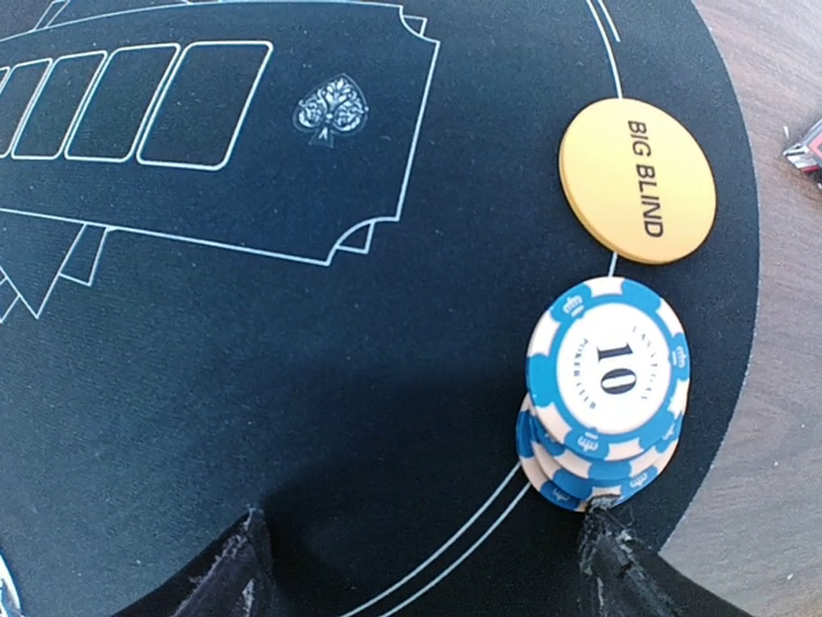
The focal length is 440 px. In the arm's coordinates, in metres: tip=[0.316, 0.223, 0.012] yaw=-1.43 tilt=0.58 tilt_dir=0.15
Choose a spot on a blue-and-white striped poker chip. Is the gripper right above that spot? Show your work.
Blue-and-white striped poker chip: at (609, 359)
Spot straight below the gripper: (424, 537)
Gap right in the picture ≈ 0.039 m
Gap up in the picture ≈ 0.041 m
Picture right, in the arm's axes = (cos(yaw), sin(yaw)) = (cos(-1.43), sin(-1.43)) = (0.140, -0.990)
Picture up, in the arm's axes = (-sin(yaw), cos(yaw)) = (0.990, 0.140)
Move = gap right × picture right + gap up × picture up = 0.039 × (0.140, -0.990) + 0.041 × (0.990, 0.140) = (0.046, -0.033) m
New position = tip + move = (0.316, 0.223) + (0.046, -0.033) = (0.362, 0.190) m
Length of the move = √(0.046² + (-0.033)²) = 0.057 m
Lined up (within 0.02 m)? 0.057 ≥ 0.02, so no
